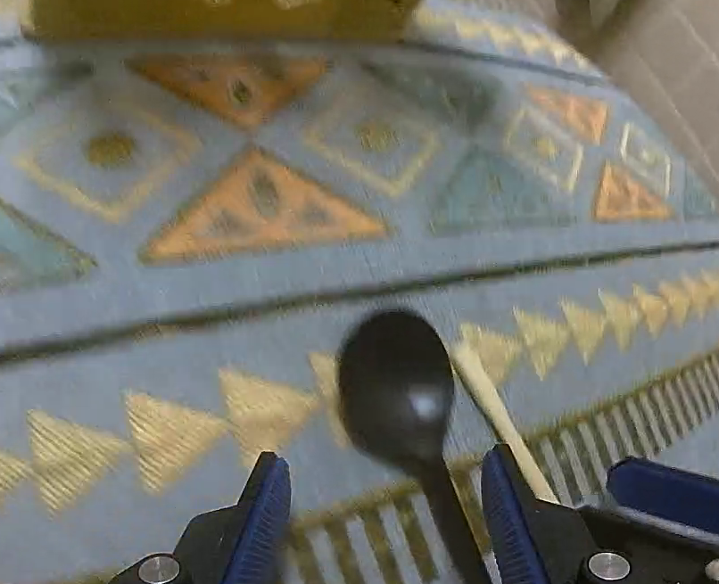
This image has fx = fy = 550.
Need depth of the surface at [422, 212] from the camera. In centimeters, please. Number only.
20.2
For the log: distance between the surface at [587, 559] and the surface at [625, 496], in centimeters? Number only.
10.2
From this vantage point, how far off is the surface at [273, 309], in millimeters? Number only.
160
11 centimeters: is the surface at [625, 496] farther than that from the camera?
Yep.
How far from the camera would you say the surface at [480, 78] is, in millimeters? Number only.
269
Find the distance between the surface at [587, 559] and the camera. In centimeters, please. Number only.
7.3
